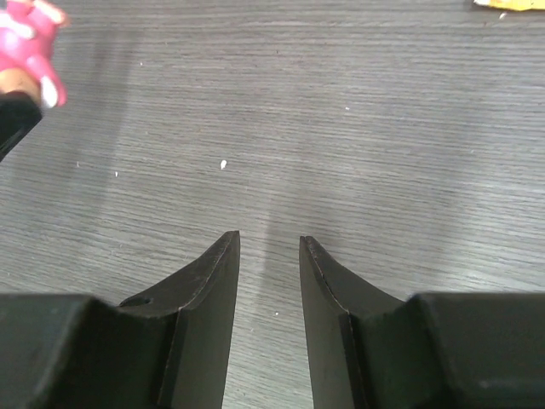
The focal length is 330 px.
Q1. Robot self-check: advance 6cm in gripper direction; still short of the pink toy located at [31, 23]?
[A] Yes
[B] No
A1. A

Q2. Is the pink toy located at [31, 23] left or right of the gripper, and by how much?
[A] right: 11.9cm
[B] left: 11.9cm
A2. B

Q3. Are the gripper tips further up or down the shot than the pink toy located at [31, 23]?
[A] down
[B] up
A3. A

